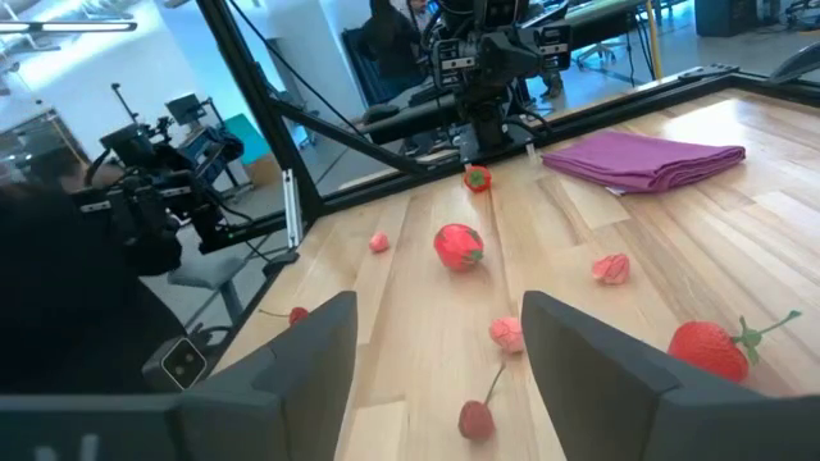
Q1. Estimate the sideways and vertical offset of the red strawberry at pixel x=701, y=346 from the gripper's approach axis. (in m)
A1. right 0.157 / down 0.088

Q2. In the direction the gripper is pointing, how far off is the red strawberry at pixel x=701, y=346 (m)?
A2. 0.101

